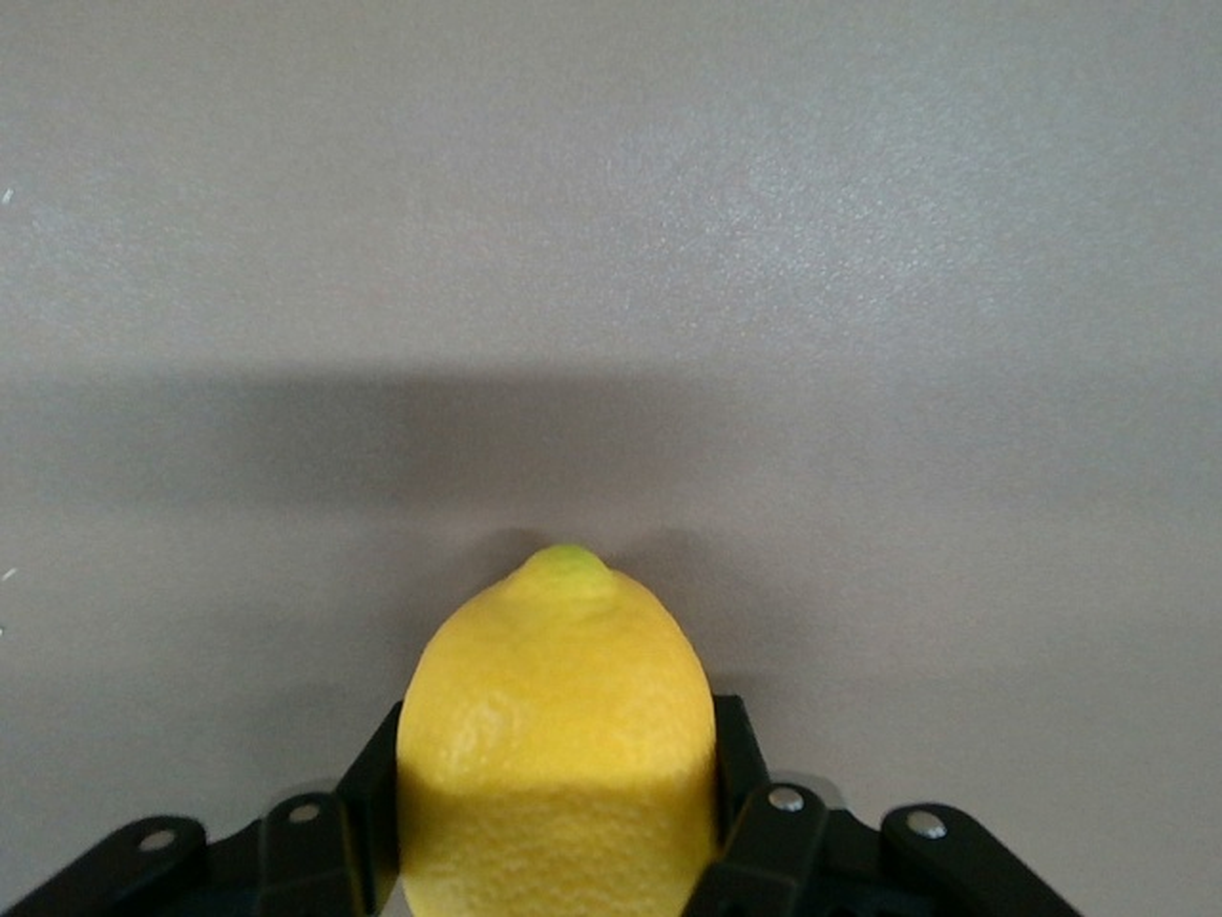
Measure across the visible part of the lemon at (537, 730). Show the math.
True size ≈ 5.4 cm
Edges: (400, 730), (715, 730)
Size in pixels = 715 - 400 = 315 px
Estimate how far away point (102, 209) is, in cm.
15.0
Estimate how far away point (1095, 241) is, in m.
0.150
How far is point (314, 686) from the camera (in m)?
0.168
